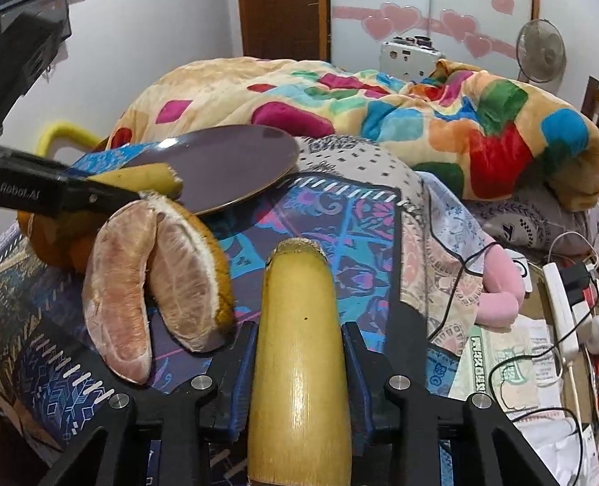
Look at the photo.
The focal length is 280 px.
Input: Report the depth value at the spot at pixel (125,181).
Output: 163 mm
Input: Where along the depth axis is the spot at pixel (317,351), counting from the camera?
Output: 93 mm
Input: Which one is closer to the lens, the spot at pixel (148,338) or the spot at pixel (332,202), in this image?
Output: the spot at pixel (148,338)
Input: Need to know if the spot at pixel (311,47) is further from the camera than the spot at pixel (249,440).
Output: yes
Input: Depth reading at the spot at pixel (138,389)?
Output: 108 mm
